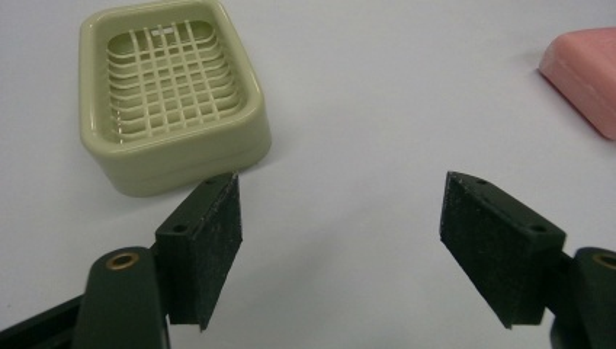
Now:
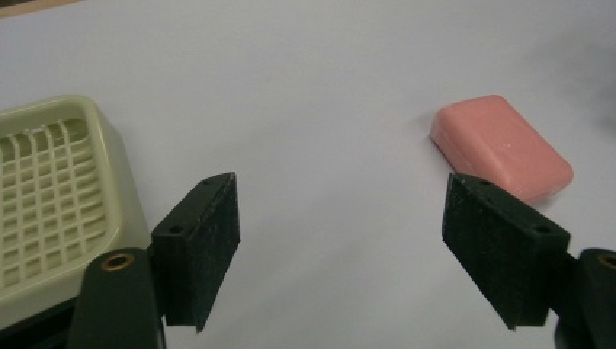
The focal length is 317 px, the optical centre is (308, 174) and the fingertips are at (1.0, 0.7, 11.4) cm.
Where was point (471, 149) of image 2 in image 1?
[594, 72]
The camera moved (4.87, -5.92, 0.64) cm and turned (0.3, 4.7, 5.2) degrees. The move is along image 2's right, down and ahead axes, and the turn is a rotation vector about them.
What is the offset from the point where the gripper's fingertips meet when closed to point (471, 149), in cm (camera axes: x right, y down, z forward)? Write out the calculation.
In image 1: (594, 72)
Lens distortion: small
Without the rotation = (594, 72) rotated by (-0.3, -4.7, -5.2) degrees = (540, 58)
Parallax in y = 58 - 149 = -91 px
Pixels from centre = 58 - 174 = -116 px
Depth = (focal length * move down - pixels from centre * move ahead) / parallax = (317 * (-5.92) - (-116) * 0.64) / (-91) = (-1876.64 - (-74.24)) / (-91) = -1802.4 / (-91) = 19.8 cm
Right of the camera = (x - centre x) * depth / focal length = (471 - 308) * 19.8 / 317 = 10.2 cm
Down from the camera = (y - centre y) * depth / focal length = (149 - 174) * 19.8 / 317 = -1.6 cm
Offset = (right, down, depth) - fingertips = (10.2, -1.6, 19.8) - (1.0, 0.7, 11.4) = (9.2, -2.3, 8.4) cm
If I closed now, would that point be between the fingertips? no
